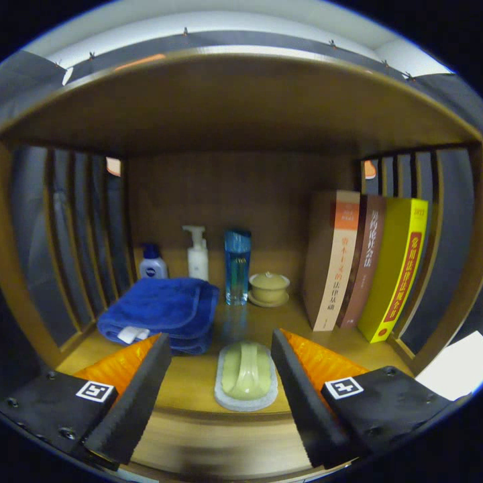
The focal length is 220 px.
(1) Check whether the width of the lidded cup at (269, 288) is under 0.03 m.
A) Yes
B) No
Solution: B
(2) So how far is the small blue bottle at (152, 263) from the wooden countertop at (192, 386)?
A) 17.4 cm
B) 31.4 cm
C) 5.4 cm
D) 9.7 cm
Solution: B
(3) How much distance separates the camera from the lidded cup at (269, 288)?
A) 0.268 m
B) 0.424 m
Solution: B
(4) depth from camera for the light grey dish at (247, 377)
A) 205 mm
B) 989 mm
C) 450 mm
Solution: A
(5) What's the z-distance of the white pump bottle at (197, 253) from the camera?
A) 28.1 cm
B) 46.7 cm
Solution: B
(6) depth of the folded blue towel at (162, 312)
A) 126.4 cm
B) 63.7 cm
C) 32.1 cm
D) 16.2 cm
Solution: C
